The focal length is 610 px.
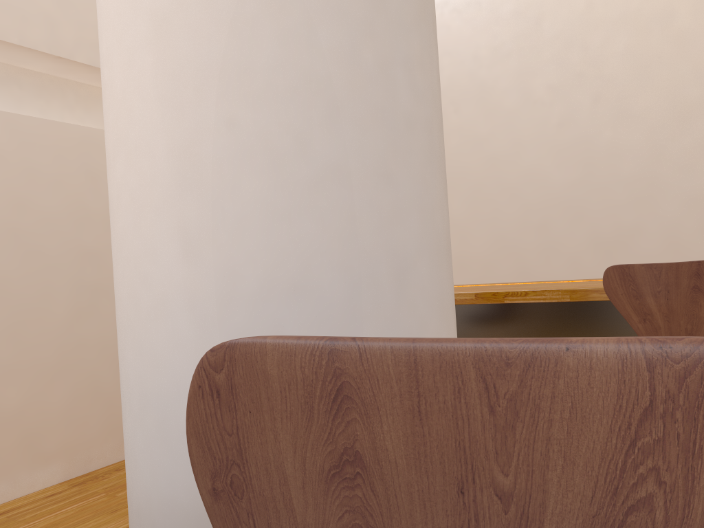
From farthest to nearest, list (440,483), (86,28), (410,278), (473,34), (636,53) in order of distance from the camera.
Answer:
1. (473,34)
2. (636,53)
3. (86,28)
4. (410,278)
5. (440,483)

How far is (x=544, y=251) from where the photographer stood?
15.6ft

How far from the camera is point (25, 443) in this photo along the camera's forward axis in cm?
219

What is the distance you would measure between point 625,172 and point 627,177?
0.14 ft

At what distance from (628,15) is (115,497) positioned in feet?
14.7

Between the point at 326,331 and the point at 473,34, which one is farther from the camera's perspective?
the point at 473,34

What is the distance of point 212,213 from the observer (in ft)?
1.96

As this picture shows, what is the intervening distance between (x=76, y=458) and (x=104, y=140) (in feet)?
4.21

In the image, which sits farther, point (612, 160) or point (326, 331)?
point (612, 160)

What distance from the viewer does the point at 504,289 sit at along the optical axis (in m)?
2.43

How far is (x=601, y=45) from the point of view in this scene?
4509 mm

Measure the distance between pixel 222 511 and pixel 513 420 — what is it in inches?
8.4

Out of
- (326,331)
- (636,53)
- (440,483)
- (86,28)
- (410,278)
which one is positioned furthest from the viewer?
(636,53)

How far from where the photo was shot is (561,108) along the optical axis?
4670 mm

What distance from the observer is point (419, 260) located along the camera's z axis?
659mm

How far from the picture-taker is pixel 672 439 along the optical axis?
286 millimetres

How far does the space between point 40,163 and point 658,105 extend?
398 centimetres

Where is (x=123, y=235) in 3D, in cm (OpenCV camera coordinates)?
(-25, -3, 67)

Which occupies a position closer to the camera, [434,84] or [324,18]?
[324,18]

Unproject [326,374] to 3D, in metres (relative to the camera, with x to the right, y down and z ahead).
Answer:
(-0.02, 0.07, 0.39)

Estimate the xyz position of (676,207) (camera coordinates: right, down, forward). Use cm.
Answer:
(228, -39, 429)

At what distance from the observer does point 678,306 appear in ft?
6.10

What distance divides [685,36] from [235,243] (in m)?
4.64
